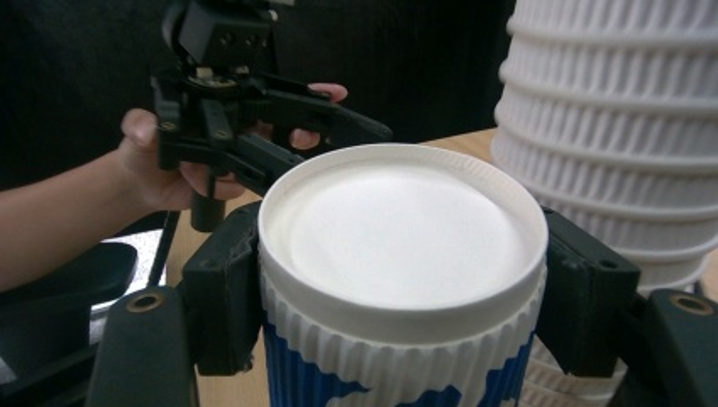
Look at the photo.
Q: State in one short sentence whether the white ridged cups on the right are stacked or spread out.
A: The white ridged cups are stacked together.
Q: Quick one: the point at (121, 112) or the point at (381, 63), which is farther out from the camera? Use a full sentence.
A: In this photo, of the point at (381, 63) and the point at (121, 112), the more distant one is the point at (381, 63).
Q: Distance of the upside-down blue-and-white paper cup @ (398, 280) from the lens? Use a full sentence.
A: From the lens, the upside-down blue-and-white paper cup @ (398, 280) is about 6.3 cm away.
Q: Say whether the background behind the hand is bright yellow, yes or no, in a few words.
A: No, it is dark.
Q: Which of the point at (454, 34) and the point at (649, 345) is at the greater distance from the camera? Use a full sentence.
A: Seen from the camera, of the point at (454, 34) and the point at (649, 345) the further one is the point at (454, 34).
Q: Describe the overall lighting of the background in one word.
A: Dim
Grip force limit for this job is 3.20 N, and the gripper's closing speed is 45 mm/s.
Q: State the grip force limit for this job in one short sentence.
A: The grip force limit is 3.20 N.
